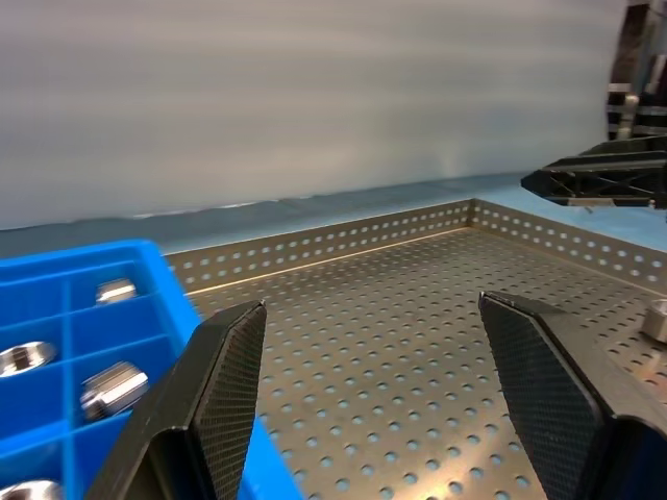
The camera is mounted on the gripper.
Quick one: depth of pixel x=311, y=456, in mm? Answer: 209 millimeters
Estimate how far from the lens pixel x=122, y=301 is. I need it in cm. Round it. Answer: 25 centimeters
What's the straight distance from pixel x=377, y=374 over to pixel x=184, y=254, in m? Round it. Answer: 0.20 meters
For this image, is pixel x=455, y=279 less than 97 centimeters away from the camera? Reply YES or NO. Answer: YES
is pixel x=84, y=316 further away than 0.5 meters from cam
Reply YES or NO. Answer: NO
